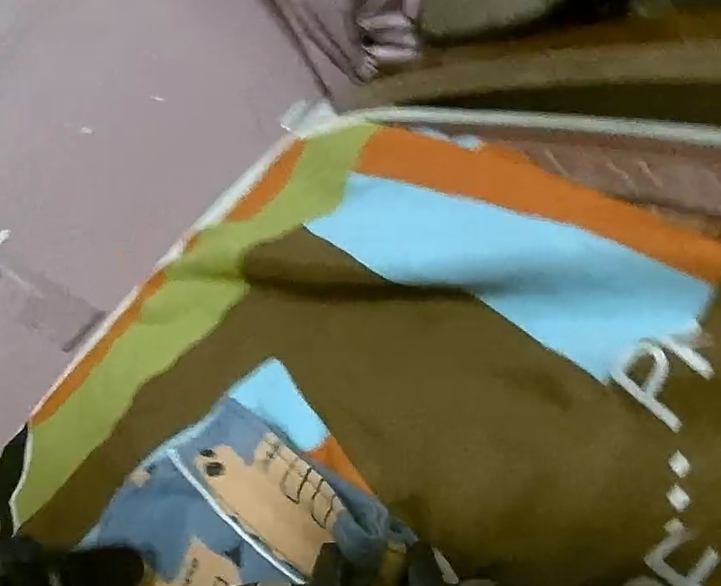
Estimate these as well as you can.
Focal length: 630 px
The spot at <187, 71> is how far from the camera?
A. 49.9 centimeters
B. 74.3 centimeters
A.
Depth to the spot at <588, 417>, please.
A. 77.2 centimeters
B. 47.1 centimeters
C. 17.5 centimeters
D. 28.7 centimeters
C.
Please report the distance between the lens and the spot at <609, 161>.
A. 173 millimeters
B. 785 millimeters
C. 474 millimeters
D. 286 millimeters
D.
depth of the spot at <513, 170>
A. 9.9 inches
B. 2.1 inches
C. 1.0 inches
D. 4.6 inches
A.
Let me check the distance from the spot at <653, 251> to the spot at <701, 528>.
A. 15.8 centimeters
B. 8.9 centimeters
B.
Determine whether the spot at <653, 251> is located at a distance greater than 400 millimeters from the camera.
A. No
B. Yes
A.
